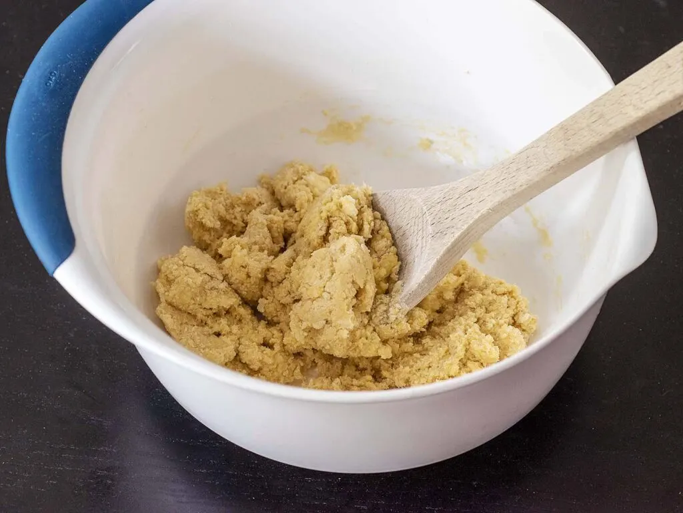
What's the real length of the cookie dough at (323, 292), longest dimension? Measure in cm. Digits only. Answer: 15.5
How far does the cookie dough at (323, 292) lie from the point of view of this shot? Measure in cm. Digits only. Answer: 44.6
